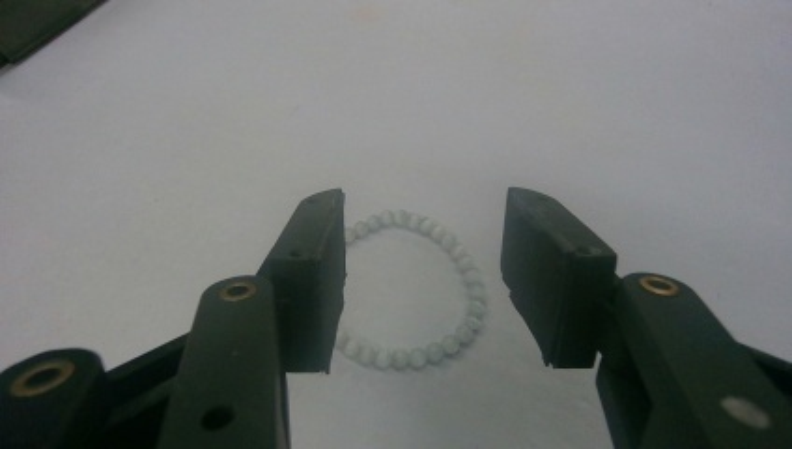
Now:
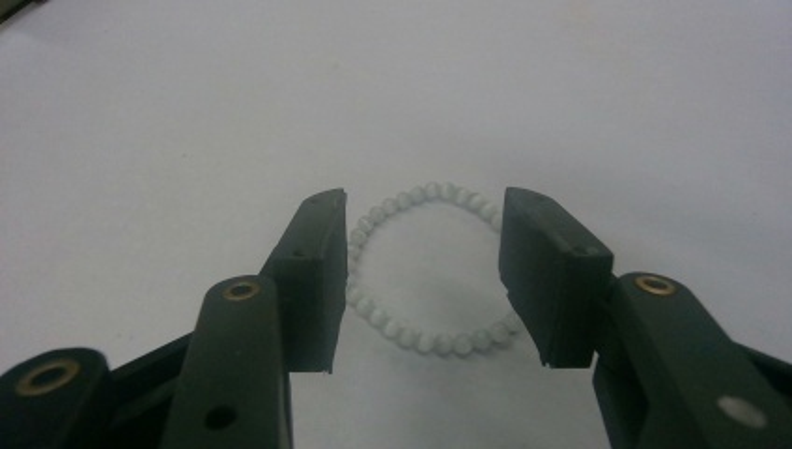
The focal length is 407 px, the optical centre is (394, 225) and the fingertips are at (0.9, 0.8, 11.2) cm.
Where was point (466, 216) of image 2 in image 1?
[427, 243]
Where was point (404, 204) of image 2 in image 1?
[374, 227]
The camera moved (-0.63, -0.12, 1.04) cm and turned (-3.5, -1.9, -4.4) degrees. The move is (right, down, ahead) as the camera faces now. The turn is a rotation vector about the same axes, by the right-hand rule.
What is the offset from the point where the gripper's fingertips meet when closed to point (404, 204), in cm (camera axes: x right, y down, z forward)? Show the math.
Match in image 1: (374, 227)
Lens distortion: small
Without the rotation = (374, 227) rotated by (3.5, 1.9, 4.4) degrees = (388, 201)
Disparity in x = 388 - 404 = -16 px
Pixels from centre = 388 - 394 = -6 px
Depth = (focal length · move right - pixels from centre · move ahead) / disparity = (407 · (-0.63) - (-6) · 1.04) / (-16) = (-256.41 - (-6.24)) / (-16) = -250.17 / (-16) = 15.6 cm
Right of the camera = (x - centre x) · depth / focal length = (404 - 394) · 15.6 / 407 = 0.4 cm
Down from the camera = (y - centre y) · depth / focal length = (204 - 225) · 15.6 / 407 = -0.8 cm
Offset = (right, down, depth) - fingertips = (0.4, -0.8, 15.6) - (0.9, 0.8, 11.2) = (-0.5, -1.6, 4.4) cm
Would closing now pinch that exact spot? no
